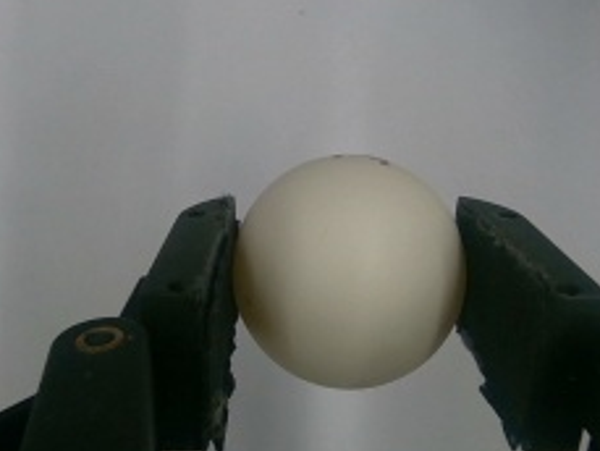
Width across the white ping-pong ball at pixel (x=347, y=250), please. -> Looks like 1.3 inches.
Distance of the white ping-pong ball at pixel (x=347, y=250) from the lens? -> Somewhere near 2.9 inches.
